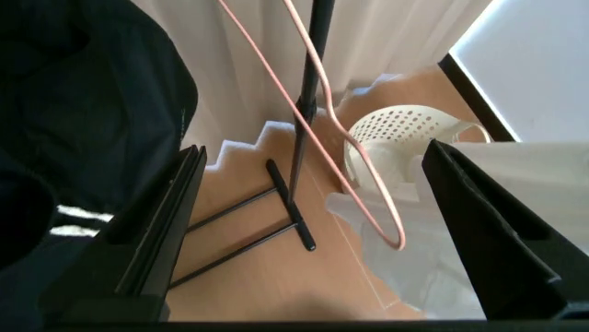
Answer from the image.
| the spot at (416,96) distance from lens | 146.5 cm. |
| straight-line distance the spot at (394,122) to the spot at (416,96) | 41.1 cm. |
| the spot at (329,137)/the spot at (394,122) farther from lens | The spot at (329,137). |
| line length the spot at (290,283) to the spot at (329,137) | 64.5 cm. |
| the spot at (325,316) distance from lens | 113.3 cm. |
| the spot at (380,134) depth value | 125.1 cm. |
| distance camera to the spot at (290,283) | 117.3 cm. |
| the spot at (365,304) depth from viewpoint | 116.0 cm. |
